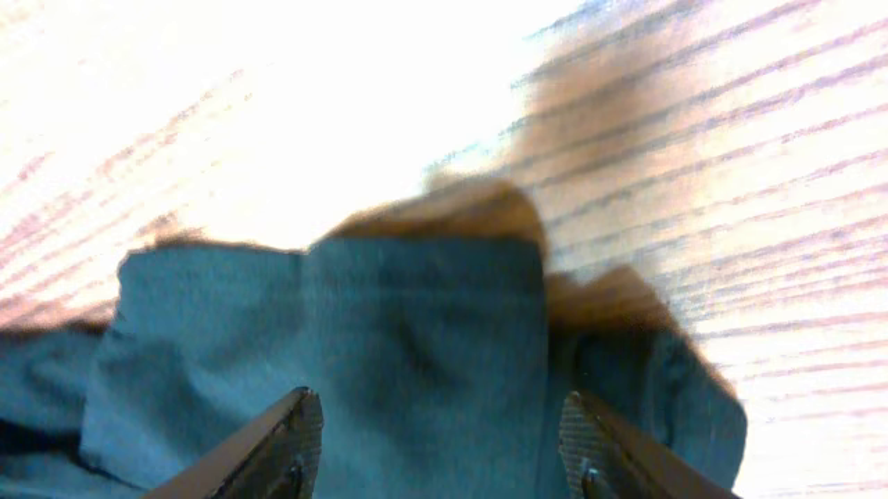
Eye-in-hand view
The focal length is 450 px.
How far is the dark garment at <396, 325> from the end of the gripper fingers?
I estimate 50 millimeters.
